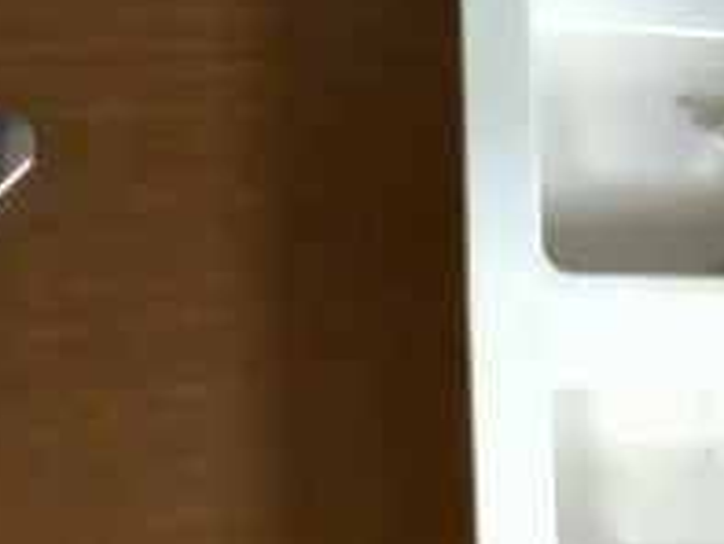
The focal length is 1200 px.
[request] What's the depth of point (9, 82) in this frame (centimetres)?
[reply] 31.8cm from the camera.
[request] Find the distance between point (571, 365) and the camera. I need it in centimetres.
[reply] It's roughly 30.3cm from the lens.
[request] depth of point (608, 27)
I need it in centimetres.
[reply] The depth is 35.2cm.
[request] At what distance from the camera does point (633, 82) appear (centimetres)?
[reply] 35.2cm from the camera.
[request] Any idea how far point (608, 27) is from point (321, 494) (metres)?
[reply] It's about 0.157m.
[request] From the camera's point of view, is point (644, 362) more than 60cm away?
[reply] No.
